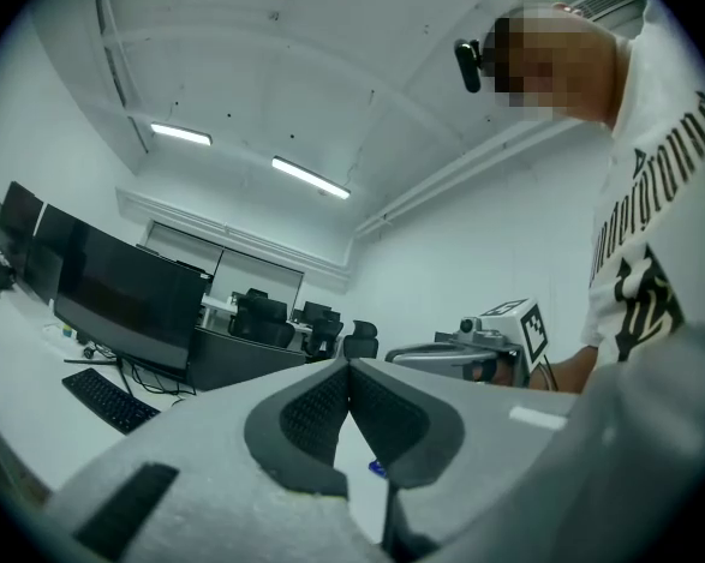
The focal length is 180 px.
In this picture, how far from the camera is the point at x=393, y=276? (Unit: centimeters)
280.6 centimeters.
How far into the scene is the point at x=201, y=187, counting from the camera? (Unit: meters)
2.695 meters.
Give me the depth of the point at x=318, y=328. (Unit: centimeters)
292.1 centimeters.
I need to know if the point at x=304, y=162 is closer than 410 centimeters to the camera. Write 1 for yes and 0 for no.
1
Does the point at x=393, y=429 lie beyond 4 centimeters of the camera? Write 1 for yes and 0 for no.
1
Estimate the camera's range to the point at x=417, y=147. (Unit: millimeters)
2017 millimeters.
